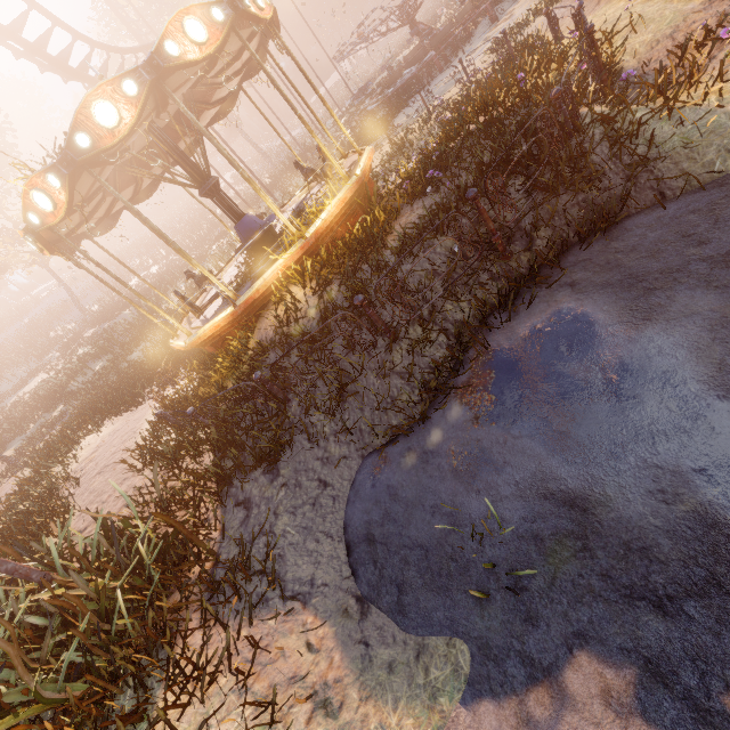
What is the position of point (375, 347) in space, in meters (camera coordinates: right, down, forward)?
(0.16, -0.26, 5.38)

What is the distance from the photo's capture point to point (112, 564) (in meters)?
4.67

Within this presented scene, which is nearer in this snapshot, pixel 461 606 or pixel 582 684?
pixel 582 684

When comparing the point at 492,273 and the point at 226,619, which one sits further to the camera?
the point at 492,273

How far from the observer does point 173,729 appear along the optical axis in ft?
9.35

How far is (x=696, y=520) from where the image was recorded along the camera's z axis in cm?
248

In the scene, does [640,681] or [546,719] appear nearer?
[640,681]

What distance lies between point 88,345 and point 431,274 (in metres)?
31.3

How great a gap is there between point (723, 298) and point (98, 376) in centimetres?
2223

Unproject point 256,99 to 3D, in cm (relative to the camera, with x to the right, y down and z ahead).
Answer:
(-2119, -5159, 7100)

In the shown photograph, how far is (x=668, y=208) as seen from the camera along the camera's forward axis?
4.32 metres

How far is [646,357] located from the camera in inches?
134

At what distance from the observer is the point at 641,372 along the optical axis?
11.0 ft

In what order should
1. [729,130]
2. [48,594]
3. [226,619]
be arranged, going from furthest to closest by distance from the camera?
[48,594] → [729,130] → [226,619]

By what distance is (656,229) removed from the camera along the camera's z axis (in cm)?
425

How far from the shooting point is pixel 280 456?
5.36 meters

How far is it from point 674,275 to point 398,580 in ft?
13.6

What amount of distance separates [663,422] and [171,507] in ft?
20.8

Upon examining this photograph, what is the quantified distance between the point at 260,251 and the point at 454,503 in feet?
30.1

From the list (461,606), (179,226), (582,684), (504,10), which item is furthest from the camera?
(179,226)

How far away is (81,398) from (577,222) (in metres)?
20.0

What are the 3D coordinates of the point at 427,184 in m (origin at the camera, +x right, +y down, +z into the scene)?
(1.29, -3.74, 7.55)

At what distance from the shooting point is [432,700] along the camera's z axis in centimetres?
275
